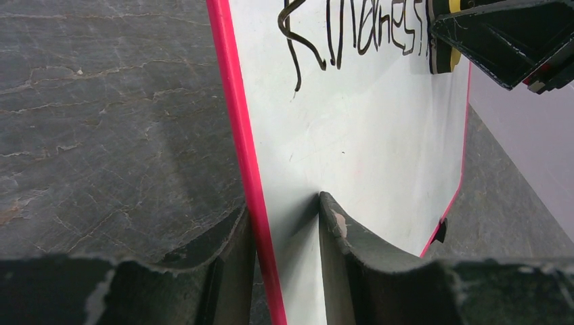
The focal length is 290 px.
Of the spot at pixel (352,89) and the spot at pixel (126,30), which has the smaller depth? The spot at pixel (352,89)
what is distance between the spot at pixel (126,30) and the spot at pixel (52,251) Approx. 22.9 cm
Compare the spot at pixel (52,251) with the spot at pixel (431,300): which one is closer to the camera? The spot at pixel (431,300)
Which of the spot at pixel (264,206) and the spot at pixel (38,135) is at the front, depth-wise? The spot at pixel (264,206)
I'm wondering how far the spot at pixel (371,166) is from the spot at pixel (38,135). Approx. 24.5 cm
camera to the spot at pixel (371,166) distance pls Approx. 19.4 cm
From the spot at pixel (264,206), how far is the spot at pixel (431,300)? Approx. 8.7 cm
